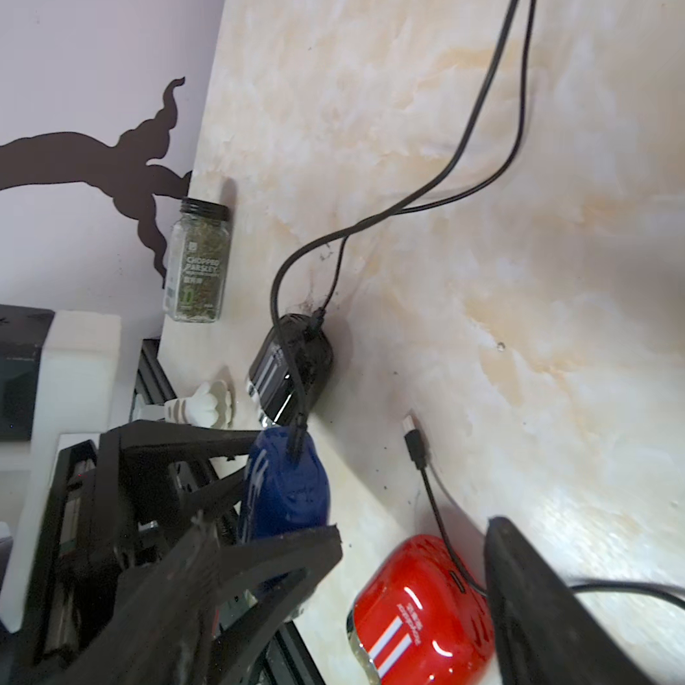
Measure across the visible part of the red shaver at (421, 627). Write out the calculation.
Real span ≈ 5.4 cm
Endpoints: (372, 664), (472, 590)
Span in the image = √((472 - 372)² + (664 - 590)²) = 124 px
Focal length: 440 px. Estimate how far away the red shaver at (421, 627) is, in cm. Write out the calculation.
Distance from the camera = focal length · real span / span in the image = 440 · 5.4 / 124 = 19.2 cm
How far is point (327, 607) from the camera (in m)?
0.272
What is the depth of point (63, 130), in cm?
48.5
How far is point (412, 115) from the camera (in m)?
0.246
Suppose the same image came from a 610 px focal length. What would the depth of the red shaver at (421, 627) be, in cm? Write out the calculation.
Distance from the camera = focal length · real span / span in the image = 610 · 5.4 / 124 = 26.6 cm
